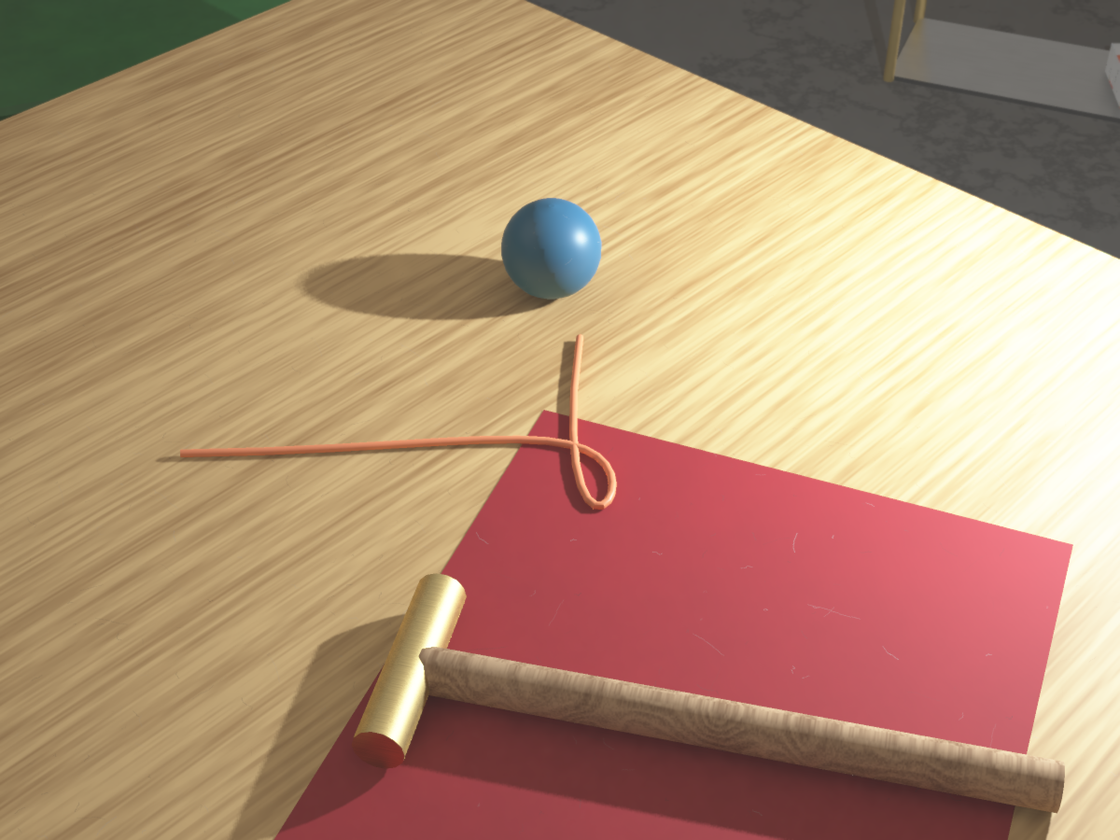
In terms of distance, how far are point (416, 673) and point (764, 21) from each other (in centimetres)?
215.7

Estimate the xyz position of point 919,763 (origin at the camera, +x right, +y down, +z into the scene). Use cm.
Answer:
(17.1, 16.3, 79.8)

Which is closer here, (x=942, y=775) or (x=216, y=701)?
(x=942, y=775)

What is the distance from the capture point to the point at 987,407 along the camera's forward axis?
1039 millimetres

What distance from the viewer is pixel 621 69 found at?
1371 mm

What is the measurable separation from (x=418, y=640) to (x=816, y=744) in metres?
0.204

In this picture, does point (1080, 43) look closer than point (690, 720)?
No

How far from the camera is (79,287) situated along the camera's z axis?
44.51 inches

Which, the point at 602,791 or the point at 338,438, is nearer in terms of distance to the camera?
the point at 602,791

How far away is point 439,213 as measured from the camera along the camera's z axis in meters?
1.204

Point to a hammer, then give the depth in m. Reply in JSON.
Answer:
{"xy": [669, 716], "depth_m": 0.818}

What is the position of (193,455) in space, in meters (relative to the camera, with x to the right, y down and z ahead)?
(-0.217, 0.021, 0.994)

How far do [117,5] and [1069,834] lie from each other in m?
1.404

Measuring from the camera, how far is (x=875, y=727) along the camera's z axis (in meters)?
0.813

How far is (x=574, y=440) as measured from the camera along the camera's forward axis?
1004 millimetres

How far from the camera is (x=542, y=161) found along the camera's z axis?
1260mm

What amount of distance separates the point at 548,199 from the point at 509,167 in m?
0.162

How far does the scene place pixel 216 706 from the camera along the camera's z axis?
33.50 inches
